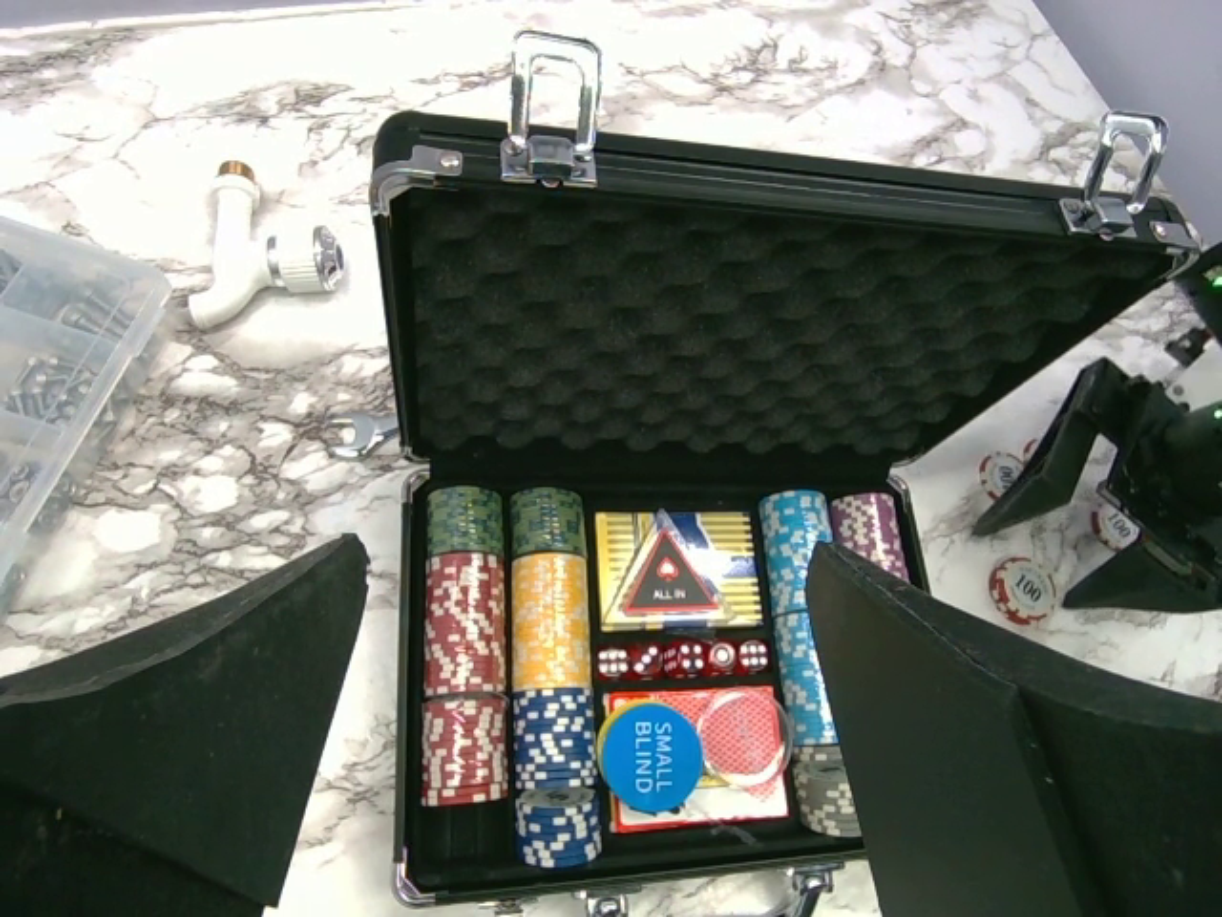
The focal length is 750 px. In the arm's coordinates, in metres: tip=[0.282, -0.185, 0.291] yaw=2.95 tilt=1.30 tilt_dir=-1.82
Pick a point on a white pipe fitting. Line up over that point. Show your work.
White pipe fitting: at (302, 262)
Spot straight below the gripper: (498, 701)
Offset right in the image ≈ -0.127 m
Offset up in the image ≈ 0.240 m
Image right, in the arm's axes = (cos(yaw), sin(yaw)) = (cos(2.95), sin(2.95)) = (-0.982, 0.190)
Image up, in the arm's axes = (-sin(yaw), cos(yaw)) = (-0.190, -0.982)
Move = offset right × image right + offset up × image up = -0.127 × (-0.982, 0.190) + 0.240 × (-0.190, -0.982) = (0.079, -0.260) m
New position = tip + move = (0.282, -0.185) + (0.079, -0.260) = (0.361, -0.445) m
Length of the move = √(0.079² + (-0.260)²) = 0.272 m
Lined up to begin with (within 0.02 m)? 0.272 ≥ 0.02, so no
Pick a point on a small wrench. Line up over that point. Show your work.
Small wrench: at (371, 430)
Spot straight below the gripper: (498, 701)
Offset right in the image ≈ -0.081 m
Offset up in the image ≈ 0.152 m
Image right, in the arm's axes = (cos(yaw), sin(yaw)) = (cos(2.95), sin(2.95)) = (-0.982, 0.190)
Image up, in the arm's axes = (-sin(yaw), cos(yaw)) = (-0.190, -0.982)
Move = offset right × image right + offset up × image up = -0.081 × (-0.982, 0.190) + 0.152 × (-0.190, -0.982) = (0.051, -0.165) m
New position = tip + move = (0.282, -0.185) + (0.051, -0.165) = (0.333, -0.350) m
Length of the move = √(0.051² + (-0.165)²) = 0.173 m
Lined up to begin with (within 0.02 m)? 0.173 ≥ 0.02, so no
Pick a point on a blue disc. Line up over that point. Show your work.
Blue disc: at (652, 746)
Spot straight below the gripper: (498, 701)
Offset right in the image ≈ 0.076 m
Offset up in the image ≈ -0.019 m
Image right, in the arm's axes = (cos(yaw), sin(yaw)) = (cos(2.95), sin(2.95)) = (-0.982, 0.190)
Image up, in the arm's axes = (-sin(yaw), cos(yaw)) = (-0.190, -0.982)
Move = offset right × image right + offset up × image up = 0.076 × (-0.982, 0.190) + (-0.019) × (-0.190, -0.982) = (-0.071, 0.033) m
New position = tip + move = (0.282, -0.185) + (-0.071, 0.033) = (0.211, -0.152) m
Length of the move = √((-0.071)² + 0.033²) = 0.078 m
Lined up to begin with (within 0.02 m)? 0.078 ≥ 0.02, so no
